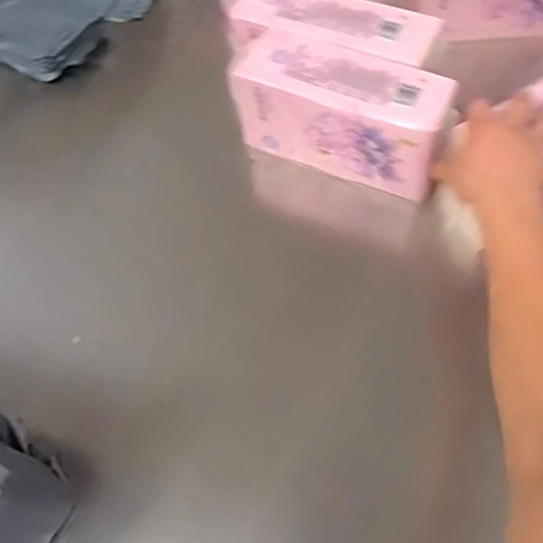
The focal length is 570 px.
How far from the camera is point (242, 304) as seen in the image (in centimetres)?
84.6

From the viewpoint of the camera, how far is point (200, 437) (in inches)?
30.76

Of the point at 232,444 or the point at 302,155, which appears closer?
the point at 302,155

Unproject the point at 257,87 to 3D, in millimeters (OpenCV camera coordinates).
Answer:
(-13, -208, 628)

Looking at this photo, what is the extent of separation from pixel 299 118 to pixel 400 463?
0.45 m

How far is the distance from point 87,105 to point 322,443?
587mm

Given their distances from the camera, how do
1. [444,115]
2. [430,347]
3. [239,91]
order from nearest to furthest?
[444,115] → [239,91] → [430,347]

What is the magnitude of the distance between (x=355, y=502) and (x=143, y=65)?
2.243ft

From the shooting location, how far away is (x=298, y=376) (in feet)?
2.65

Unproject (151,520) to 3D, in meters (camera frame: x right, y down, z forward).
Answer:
(-0.132, 0.282, 0.721)

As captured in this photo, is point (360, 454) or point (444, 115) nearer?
point (444, 115)

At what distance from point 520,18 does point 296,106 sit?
385 millimetres

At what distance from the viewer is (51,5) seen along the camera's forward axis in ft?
2.75

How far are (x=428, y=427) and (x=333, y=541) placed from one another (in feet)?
0.58

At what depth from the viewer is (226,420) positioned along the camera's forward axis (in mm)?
794

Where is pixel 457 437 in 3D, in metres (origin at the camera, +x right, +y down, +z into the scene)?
(0.240, 0.208, 0.734)

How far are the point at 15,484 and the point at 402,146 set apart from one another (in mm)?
454

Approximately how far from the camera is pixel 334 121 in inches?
24.15

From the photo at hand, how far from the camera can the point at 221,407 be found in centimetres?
80.0

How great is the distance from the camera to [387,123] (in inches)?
22.74

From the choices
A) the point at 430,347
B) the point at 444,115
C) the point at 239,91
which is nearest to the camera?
the point at 444,115

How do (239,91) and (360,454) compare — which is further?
(360,454)

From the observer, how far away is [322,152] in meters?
0.67
